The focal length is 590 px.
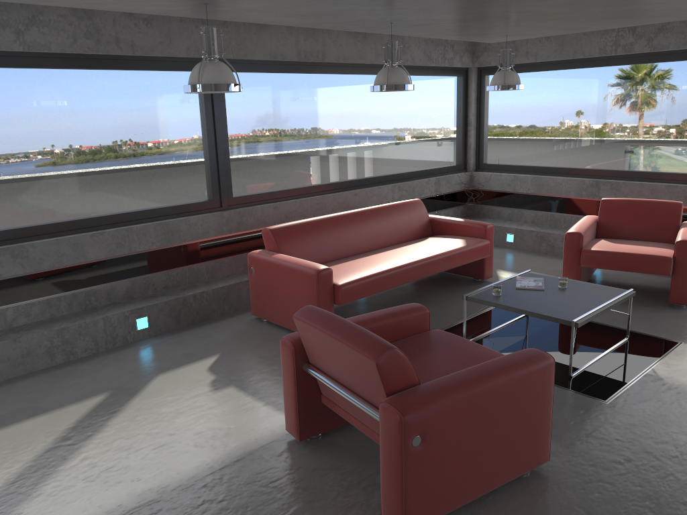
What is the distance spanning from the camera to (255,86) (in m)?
6.25

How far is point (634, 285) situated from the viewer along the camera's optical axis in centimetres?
639

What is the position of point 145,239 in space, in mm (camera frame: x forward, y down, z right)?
(5529, -165, -1836)

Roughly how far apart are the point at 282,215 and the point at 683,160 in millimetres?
4683

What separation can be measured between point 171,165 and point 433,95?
160 inches

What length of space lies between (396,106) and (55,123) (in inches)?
168

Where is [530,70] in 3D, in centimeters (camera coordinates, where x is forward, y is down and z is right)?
(802, -253, 252)

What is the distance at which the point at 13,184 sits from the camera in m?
4.83

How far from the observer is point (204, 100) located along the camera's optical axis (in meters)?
5.82

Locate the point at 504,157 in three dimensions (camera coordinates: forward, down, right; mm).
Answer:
(8618, -1453, 2337)

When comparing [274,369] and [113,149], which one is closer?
[274,369]

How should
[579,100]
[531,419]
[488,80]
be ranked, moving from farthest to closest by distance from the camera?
[488,80], [579,100], [531,419]

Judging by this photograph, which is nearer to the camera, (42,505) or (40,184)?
(42,505)

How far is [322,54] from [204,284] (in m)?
2.86

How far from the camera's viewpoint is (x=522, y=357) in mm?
3047

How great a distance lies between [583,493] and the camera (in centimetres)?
303

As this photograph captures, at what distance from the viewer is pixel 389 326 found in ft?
12.2

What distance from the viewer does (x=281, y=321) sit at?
5370 millimetres

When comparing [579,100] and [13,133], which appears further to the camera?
[579,100]

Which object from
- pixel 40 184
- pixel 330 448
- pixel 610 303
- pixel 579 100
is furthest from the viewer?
pixel 579 100

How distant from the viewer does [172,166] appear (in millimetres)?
5762

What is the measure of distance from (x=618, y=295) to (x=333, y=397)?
8.71ft

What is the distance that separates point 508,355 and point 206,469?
1788 millimetres
